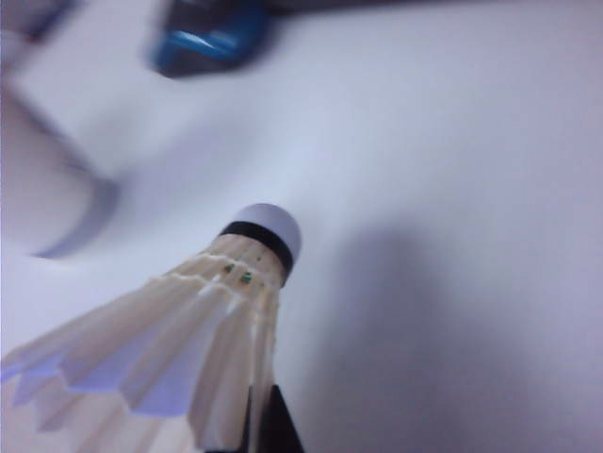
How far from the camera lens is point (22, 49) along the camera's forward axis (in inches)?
21.79

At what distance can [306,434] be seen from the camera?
0.140 m

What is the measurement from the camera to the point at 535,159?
0.159m

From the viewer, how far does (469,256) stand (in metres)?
0.148

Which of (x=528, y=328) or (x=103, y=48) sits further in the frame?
(x=103, y=48)

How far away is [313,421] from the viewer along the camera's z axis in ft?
0.462

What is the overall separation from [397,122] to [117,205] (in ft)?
0.540

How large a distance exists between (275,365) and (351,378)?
30 mm

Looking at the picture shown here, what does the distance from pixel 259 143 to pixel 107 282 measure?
0.105 m

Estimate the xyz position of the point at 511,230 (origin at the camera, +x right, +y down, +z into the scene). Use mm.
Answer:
(70, 2, 147)

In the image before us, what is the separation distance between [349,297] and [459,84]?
0.363 feet

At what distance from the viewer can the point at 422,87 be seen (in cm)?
20.3

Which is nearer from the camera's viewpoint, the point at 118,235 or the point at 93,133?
the point at 118,235

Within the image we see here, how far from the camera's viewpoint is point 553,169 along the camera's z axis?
153 millimetres

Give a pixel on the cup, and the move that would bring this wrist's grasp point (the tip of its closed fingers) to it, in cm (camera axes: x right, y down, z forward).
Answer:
(47, 180), offset (-11.2, -5.8, 10.4)

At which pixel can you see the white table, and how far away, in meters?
[452,189], 0.166 meters

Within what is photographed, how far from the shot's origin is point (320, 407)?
14.2 centimetres

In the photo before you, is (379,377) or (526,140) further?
(526,140)

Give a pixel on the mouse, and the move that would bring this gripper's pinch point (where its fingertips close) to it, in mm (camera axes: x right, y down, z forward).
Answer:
(208, 39), offset (-51, -150, 166)

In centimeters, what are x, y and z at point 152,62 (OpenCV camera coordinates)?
(-10.5, -11.0, 29.2)

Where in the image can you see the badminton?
(189, 330)
